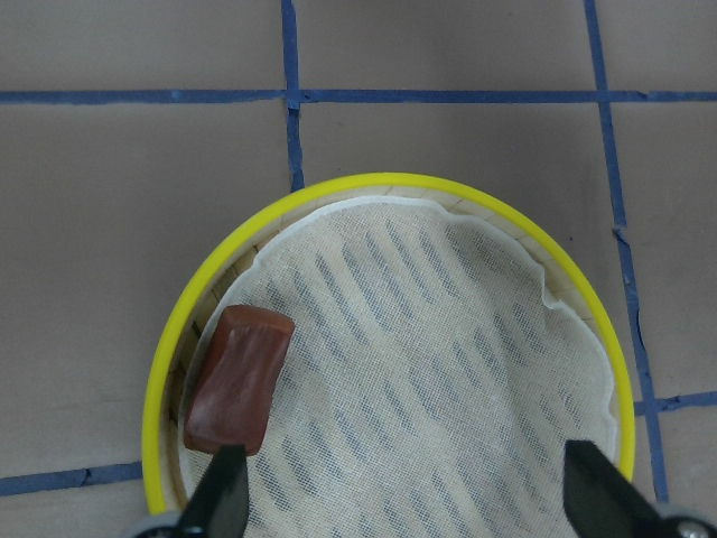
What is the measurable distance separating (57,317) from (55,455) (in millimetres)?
82

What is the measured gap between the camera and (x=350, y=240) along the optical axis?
0.267 m

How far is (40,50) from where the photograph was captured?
0.336m

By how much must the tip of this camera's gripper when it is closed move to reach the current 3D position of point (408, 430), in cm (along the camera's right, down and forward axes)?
(1.2, 2.5, 10.7)

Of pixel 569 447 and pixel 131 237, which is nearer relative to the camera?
pixel 569 447

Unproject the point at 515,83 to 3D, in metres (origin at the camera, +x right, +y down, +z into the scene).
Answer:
(0.116, -0.141, 0.391)

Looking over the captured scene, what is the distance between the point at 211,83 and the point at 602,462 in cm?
32.6

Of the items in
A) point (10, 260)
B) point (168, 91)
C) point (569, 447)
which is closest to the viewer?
point (569, 447)

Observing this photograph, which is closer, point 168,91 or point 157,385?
point 157,385

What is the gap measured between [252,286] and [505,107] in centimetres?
24.4

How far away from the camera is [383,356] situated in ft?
0.892

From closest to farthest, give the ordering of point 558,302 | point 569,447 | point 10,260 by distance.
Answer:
point 569,447 < point 558,302 < point 10,260

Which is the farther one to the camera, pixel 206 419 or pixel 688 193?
pixel 688 193

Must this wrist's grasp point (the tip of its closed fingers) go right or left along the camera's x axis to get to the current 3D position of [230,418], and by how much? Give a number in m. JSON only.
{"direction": "left", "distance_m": 0.071}

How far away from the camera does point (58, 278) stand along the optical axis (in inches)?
12.61

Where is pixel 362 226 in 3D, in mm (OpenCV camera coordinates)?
(0, -23, 266)

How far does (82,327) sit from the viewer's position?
31.9 centimetres

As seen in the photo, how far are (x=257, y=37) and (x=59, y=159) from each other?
154 mm

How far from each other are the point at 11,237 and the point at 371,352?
23.4 centimetres

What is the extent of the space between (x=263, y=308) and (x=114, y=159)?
0.166m

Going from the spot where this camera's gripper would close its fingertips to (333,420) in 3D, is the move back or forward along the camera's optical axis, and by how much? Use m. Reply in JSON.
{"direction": "forward", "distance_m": 0.102}

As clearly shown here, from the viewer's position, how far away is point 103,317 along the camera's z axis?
1.055ft

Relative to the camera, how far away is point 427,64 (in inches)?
14.98

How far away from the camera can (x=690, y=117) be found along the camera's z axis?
414 mm

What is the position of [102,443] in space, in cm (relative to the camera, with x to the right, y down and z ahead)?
(-15.6, 10.4, 31.2)

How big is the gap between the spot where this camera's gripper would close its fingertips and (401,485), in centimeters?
11.1

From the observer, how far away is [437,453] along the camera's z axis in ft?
0.872
